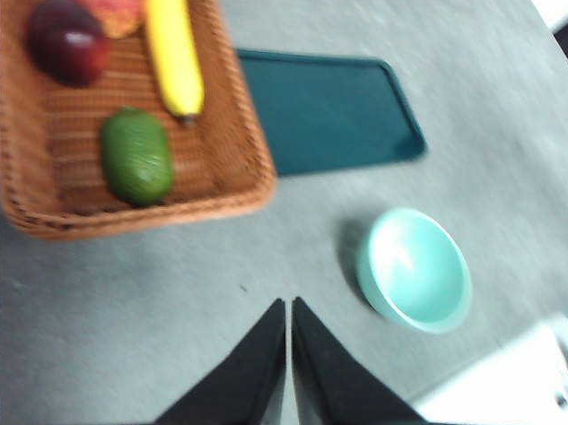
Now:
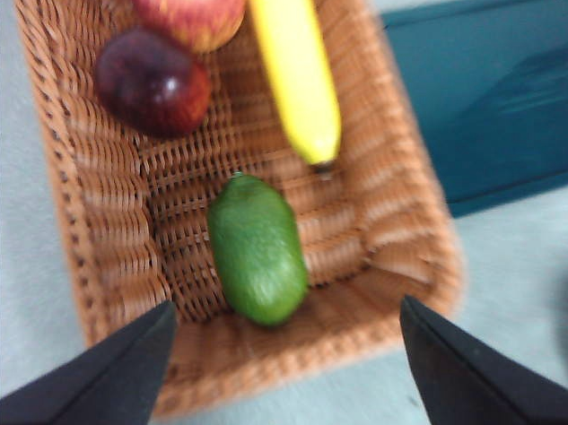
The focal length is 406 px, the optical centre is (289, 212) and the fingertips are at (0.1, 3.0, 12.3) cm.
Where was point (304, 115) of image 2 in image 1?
[179, 81]
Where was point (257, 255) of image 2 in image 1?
[140, 148]
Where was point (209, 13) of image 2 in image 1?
[119, 5]
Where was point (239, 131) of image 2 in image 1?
[128, 94]
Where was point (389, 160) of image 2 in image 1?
[232, 115]
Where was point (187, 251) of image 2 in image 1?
[78, 165]
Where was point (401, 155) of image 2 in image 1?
[240, 110]
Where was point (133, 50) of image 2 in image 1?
[61, 7]
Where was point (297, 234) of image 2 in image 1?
[168, 146]
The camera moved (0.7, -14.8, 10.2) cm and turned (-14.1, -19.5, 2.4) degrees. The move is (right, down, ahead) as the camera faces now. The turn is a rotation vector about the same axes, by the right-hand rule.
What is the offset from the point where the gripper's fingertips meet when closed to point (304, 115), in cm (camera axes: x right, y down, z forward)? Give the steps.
In image 1: (179, 81)
Lens distortion: small
Without the rotation = (179, 81) rotated by (14.1, 19.5, -2.4) degrees = (308, -32)
Shift in y = -32 - 115 = -147 px
Pixels from centre = -32 - 212 = -244 px
Depth = (focal length * move down - pixels from centre * move ahead) / shift = (406 * (-14.8) - (-244) * 10.2) / (-147) = (-6008.8 - (-2488.8)) / (-147) = -3520 / (-147) = 23.9 cm
Right of the camera = (x - centre x) * depth / focal length = (304 - 289) * 23.9 / 406 = 0.9 cm
Down from the camera = (y - centre y) * depth / focal length = (115 - 212) * 23.9 / 406 = -5.7 cm
Offset = (right, down, depth) - fingertips = (0.9, -5.7, 23.9) - (0.1, 3.0, 12.3) = (0.8, -8.7, 11.6) cm
Would the fingertips close on that exact spot? no
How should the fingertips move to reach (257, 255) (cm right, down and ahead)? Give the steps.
In image 1: (140, 148)
Lens distortion: small
Without the rotation = (140, 148) rotated by (14.1, 19.5, -2.4) degrees = (275, 50)
Shift in y = 50 - 255 = -205 px
Pixels from centre = 50 - 212 = -162 px
Depth = (focal length * move down - pixels from centre * move ahead) / shift = (406 * (-14.8) - (-162) * 10.2) / (-205) = (-6008.8 - (-1652.4)) / (-205) = -4356.4 / (-205) = 21.3 cm
Right of the camera = (x - centre x) * depth / focal length = (257 - 289) * 21.3 / 406 = -1.7 cm
Down from the camera = (y - centre y) * depth / focal length = (255 - 212) * 21.3 / 406 = 2.3 cm
Offset = (right, down, depth) - fingertips = (-1.7, 2.3, 21.3) - (0.1, 3.0, 12.3) = (-1.8, -0.7, 9.0) cm
Would the fingertips close on that exact spot? no
